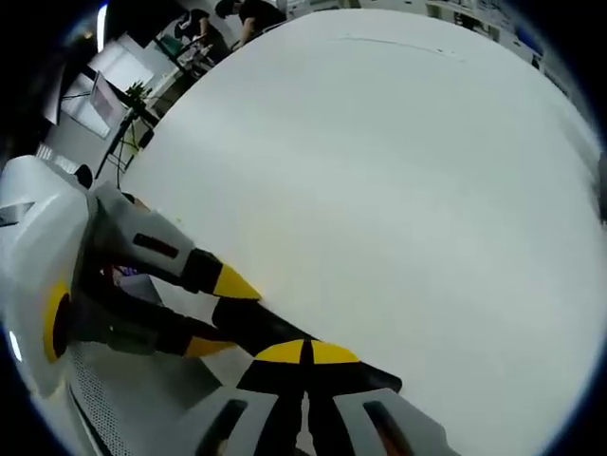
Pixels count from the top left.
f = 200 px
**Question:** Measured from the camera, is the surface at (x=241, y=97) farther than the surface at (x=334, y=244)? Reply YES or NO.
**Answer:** YES

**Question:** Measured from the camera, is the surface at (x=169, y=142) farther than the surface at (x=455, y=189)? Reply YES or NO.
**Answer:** YES

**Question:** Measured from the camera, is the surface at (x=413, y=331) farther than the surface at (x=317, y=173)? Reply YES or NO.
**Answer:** NO

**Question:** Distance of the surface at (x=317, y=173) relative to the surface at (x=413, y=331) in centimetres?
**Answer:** approx. 14.8 centimetres

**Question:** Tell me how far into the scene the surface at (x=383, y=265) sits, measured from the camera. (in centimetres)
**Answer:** approx. 13.1 centimetres

